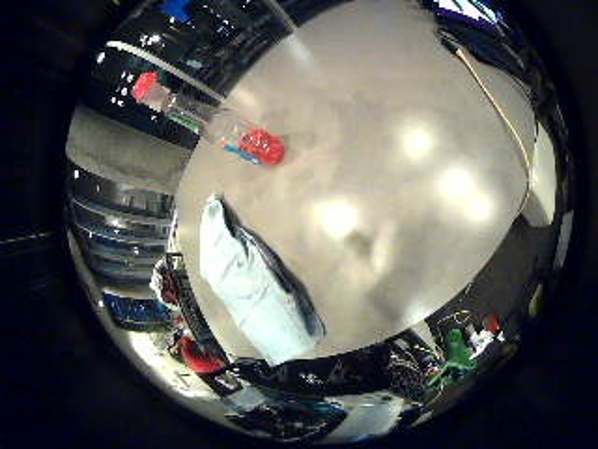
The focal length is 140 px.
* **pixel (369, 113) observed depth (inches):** 8.3
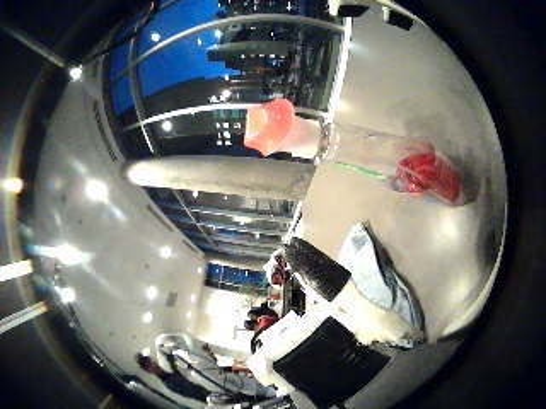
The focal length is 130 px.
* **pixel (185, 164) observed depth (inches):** 67.5
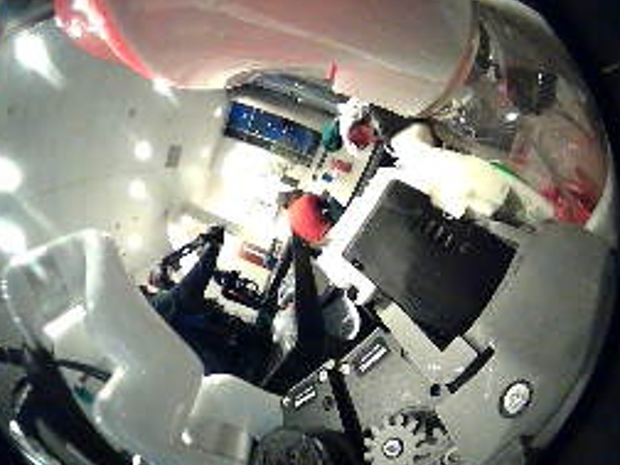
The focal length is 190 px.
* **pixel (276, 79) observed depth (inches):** 161.8
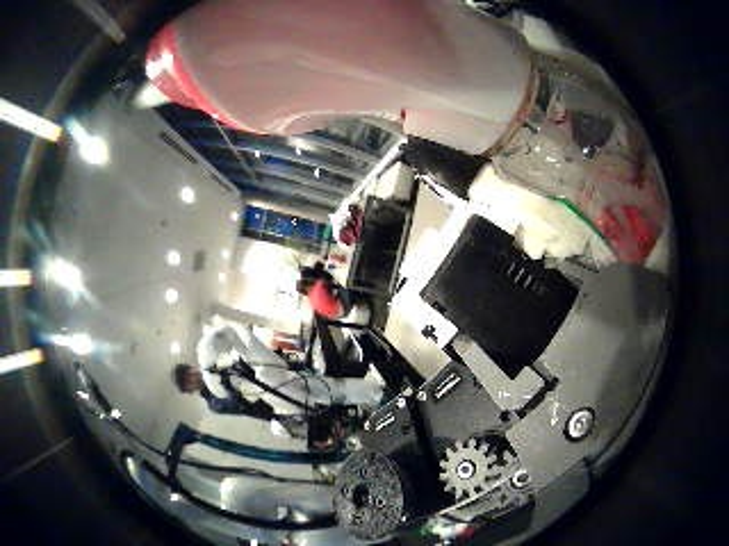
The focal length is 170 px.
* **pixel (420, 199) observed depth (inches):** 28.7
